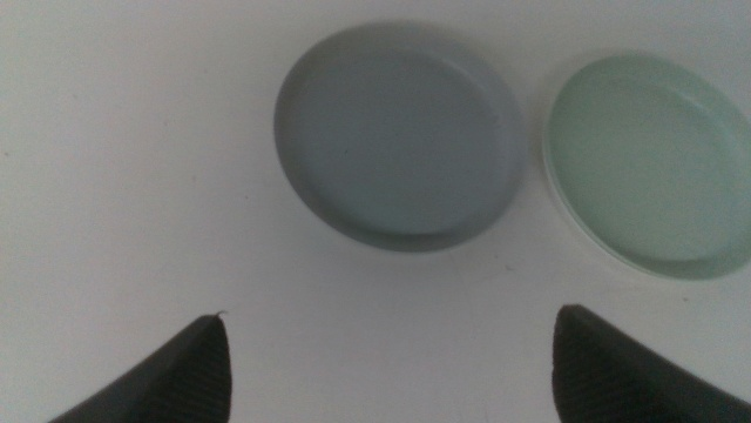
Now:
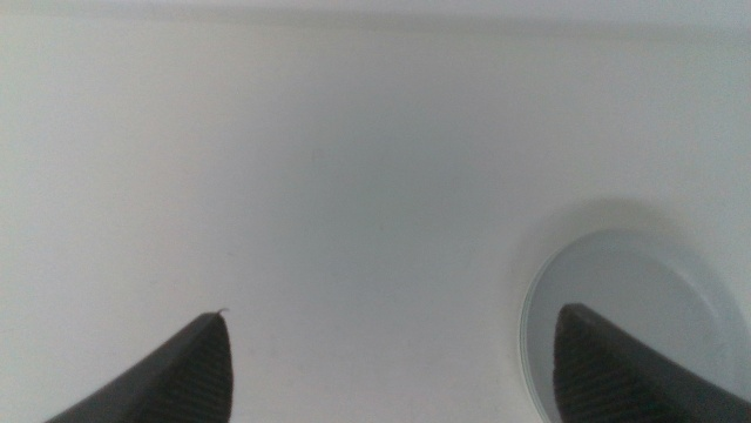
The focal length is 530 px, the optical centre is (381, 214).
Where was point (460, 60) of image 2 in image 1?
out of view
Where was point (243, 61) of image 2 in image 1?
out of view
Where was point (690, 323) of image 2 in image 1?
[722, 157]
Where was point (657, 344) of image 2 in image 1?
[687, 171]
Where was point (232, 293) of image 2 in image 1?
[279, 84]
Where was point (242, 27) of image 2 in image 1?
out of view
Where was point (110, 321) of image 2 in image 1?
[168, 95]
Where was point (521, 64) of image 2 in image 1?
out of view
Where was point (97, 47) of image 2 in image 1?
out of view
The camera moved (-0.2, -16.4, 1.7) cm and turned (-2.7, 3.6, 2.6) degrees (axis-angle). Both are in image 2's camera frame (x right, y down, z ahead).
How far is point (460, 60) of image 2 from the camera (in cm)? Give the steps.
In image 1: out of view, so can't triangulate
Estimated depth: about 46.2 cm
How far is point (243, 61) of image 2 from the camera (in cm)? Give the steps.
In image 1: out of view, so can't triangulate
Estimated depth: about 42.2 cm
